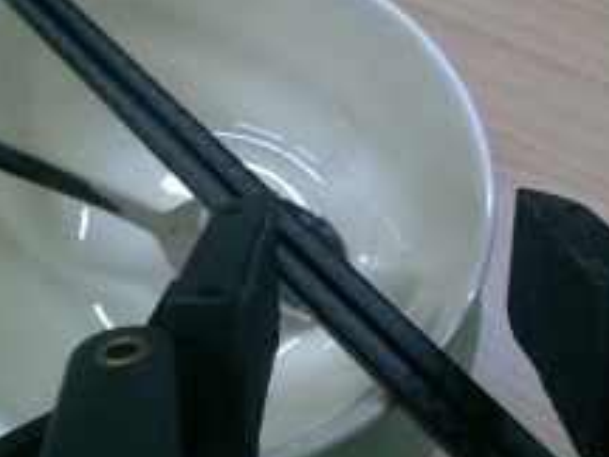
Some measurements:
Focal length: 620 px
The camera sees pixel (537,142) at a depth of twenty-two centimetres.
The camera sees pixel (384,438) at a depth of seventeen centimetres.
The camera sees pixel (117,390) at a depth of six centimetres.
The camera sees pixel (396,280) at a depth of sixteen centimetres.
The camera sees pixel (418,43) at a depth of fourteen centimetres.
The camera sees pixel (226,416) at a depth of seven centimetres.
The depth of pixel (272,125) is eighteen centimetres.
